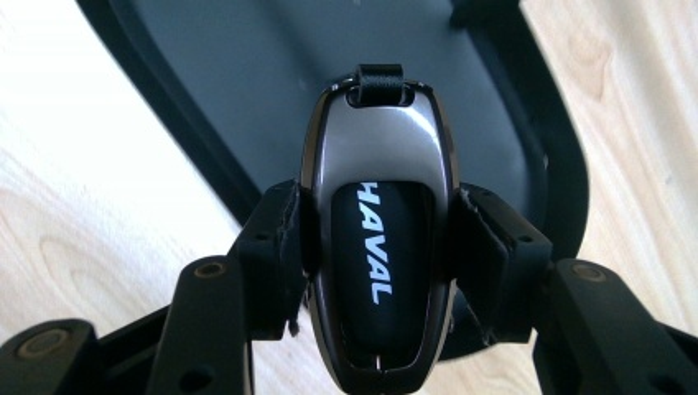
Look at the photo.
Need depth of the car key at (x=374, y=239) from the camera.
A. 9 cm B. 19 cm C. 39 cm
A. 9 cm
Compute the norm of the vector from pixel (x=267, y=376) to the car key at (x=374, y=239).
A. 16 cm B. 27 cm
A. 16 cm
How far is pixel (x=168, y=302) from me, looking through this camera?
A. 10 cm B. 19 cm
B. 19 cm
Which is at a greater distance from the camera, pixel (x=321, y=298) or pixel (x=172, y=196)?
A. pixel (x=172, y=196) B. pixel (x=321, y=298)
A. pixel (x=172, y=196)
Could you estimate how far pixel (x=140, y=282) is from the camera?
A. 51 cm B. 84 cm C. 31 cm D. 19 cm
D. 19 cm
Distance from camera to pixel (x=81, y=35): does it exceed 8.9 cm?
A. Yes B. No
A. Yes
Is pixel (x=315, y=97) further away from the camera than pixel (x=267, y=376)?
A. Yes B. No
B. No
